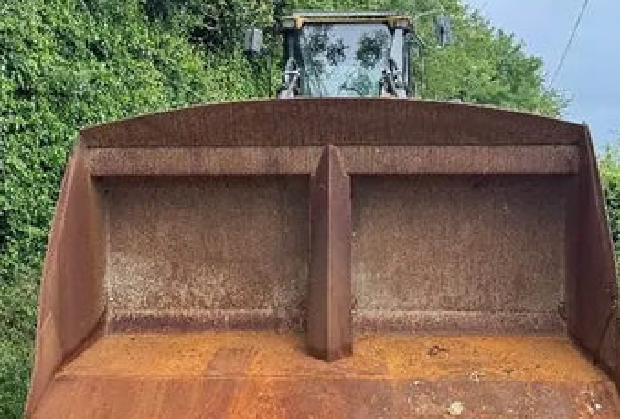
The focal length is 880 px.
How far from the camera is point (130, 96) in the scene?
30.5 feet

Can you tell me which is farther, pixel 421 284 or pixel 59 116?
pixel 59 116

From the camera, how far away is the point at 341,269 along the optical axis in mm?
3709

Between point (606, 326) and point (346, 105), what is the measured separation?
1.37 meters

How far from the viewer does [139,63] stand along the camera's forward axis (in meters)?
9.89

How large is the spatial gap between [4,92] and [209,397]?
409 cm

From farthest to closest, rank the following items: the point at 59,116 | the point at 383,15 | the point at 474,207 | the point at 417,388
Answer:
the point at 383,15 > the point at 59,116 > the point at 474,207 > the point at 417,388

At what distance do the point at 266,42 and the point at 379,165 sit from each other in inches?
362

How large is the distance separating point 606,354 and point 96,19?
6.90m

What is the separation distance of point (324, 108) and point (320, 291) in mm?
773

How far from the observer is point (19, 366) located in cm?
510

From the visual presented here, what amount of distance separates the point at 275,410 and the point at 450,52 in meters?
27.1

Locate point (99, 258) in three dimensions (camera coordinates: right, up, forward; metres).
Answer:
(-0.95, -0.22, 4.03)

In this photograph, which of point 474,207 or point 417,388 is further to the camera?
point 474,207

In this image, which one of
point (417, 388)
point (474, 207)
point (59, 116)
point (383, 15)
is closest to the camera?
point (417, 388)

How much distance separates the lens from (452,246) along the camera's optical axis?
4030mm

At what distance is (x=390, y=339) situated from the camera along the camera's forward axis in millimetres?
3889

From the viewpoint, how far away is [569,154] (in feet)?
12.3

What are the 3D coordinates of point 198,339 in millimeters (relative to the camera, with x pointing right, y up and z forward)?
(-491, -571, 3937)

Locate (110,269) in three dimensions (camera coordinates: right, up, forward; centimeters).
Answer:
(-92, -28, 412)

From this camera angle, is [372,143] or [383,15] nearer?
[372,143]

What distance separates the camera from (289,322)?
3.98 meters

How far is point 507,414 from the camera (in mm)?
3275
